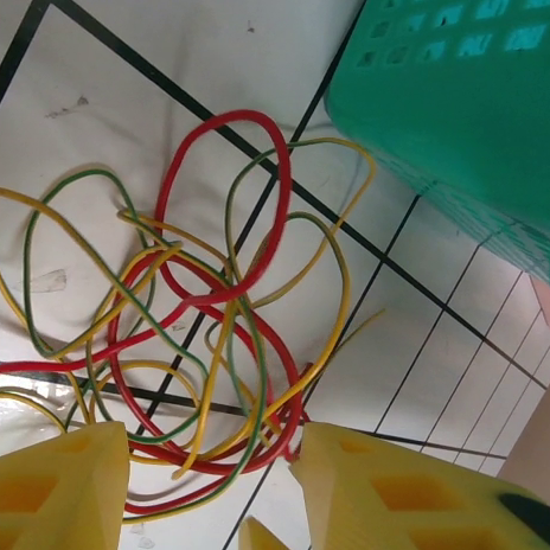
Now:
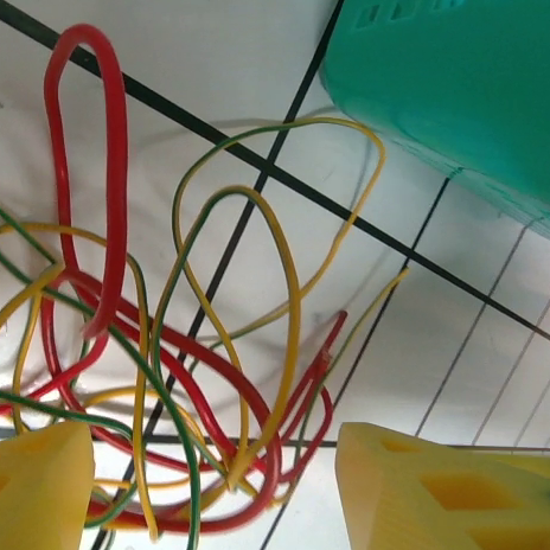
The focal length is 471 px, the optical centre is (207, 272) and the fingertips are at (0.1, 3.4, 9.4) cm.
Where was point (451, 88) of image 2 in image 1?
[428, 120]
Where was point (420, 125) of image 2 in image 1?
[403, 144]
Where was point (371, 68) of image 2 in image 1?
[368, 98]
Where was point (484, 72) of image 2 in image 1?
[453, 110]
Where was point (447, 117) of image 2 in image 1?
[425, 142]
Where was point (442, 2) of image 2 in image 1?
[425, 56]
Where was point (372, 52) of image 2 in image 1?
[369, 86]
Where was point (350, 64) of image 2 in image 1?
[349, 94]
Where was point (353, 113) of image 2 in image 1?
[349, 133]
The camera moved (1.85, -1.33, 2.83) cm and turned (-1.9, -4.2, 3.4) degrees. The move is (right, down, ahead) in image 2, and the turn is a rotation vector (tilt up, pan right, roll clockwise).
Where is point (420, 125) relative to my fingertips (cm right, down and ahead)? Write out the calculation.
Same point in image 1: (403, 144)
Lens distortion: small
Corrected for the turn = (403, 144) rotated by (1.9, 4.2, -3.4) degrees = (438, 109)
Parallax in x = 438 - 420 = 18 px
Pixels from centre = 438 - 207 = 231 px
Depth = (focal length * move right - pixels from centre * move ahead) / parallax = (471 * 1.85 - 231 * 2.83) / 18 = (871.35 - 653.73) / 18 = 217.62 / 18 = 12.1 cm
Right of the camera = (x - centre x) * depth / focal length = (420 - 207) * 12.1 / 471 = 5.5 cm
Down from the camera = (y - centre y) * depth / focal length = (125 - 272) * 12.1 / 471 = -3.8 cm
From the fingertips = (right, down, depth) - fingertips = (5.5, -3.8, 12.1) - (0.1, 3.4, 9.4) = (5.4, -7.2, 2.7) cm
Is that point where the fingertips would close? no
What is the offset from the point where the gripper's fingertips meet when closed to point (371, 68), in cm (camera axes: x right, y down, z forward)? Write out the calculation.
Same point in image 1: (368, 98)
Lens distortion: small
Corrected for the turn = (368, 98) rotated by (1.9, 4.2, -3.4) degrees = (398, 64)
Parallax in x = 398 - 371 = 27 px
Pixels from centre = 398 - 207 = 191 px
Depth = (focal length * move right - pixels from centre * move ahead) / parallax = (471 * 1.85 - 191 * 2.83) / 27 = (871.35 - 540.53) / 27 = 330.82 / 27 = 12.3 cm
Right of the camera = (x - centre x) * depth / focal length = (371 - 207) * 12.3 / 471 = 4.3 cm
Down from the camera = (y - centre y) * depth / focal length = (68 - 272) * 12.3 / 471 = -5.3 cm
From the fingertips = (right, down, depth) - fingertips = (4.3, -5.3, 12.3) - (0.1, 3.4, 9.4) = (4.2, -8.7, 2.9) cm
Is that point where the fingertips would close? no
